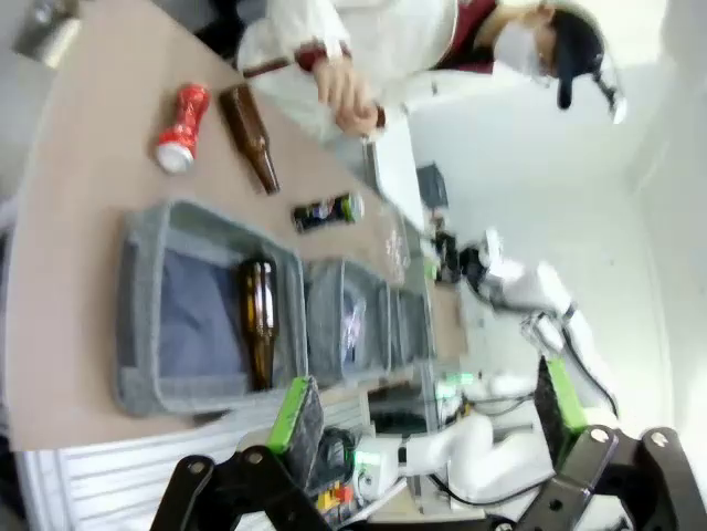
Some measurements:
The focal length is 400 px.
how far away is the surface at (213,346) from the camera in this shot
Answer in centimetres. 50.3 cm.
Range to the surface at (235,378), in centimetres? 53.1 cm.
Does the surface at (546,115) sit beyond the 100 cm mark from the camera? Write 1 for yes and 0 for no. 1
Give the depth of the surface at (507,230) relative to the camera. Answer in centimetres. 354.6 cm.
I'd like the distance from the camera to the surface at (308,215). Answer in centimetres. 74.9 cm.
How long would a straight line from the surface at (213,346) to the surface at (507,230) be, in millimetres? 3483 mm.
